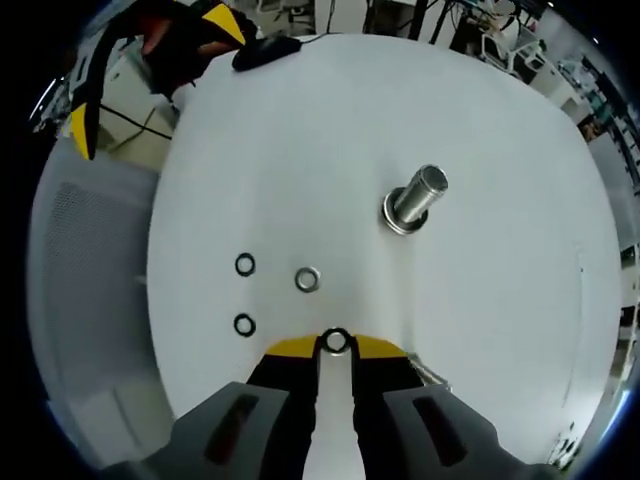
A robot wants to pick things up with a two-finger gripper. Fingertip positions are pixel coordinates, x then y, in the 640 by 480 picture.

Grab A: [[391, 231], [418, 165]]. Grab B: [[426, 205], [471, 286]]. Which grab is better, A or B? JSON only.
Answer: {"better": "A", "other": "finger_hits_object"}

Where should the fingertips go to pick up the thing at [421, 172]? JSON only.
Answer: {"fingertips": [[390, 180], [438, 223]]}

